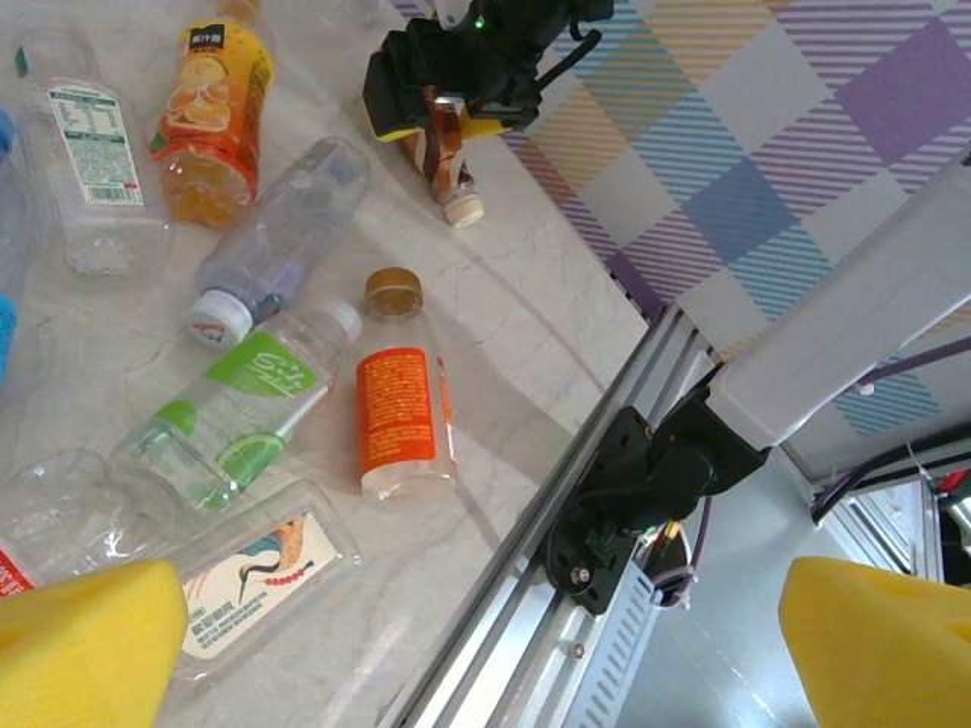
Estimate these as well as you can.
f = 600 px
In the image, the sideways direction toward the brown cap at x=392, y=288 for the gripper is left.
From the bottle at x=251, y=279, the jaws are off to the right as seen in the photo.
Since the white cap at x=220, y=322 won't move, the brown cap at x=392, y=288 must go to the left in the image to meet it.
